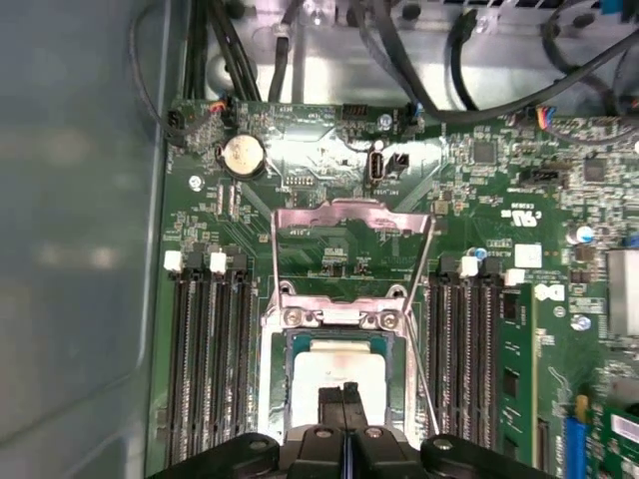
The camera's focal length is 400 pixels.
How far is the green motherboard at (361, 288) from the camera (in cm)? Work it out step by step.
Physical size ≈ 22.5 cm
Endpoints: (158, 287), (607, 290)
Size in the image = √((607 − 158)² + (290 − 287)²) = 449 px
Distance = focal length × physical size ÷ size in the image = 400 × 22.5 ÷ 449 = 20.0 cm
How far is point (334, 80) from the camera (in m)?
0.221
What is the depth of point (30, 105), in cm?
10.7
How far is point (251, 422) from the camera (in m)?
0.189
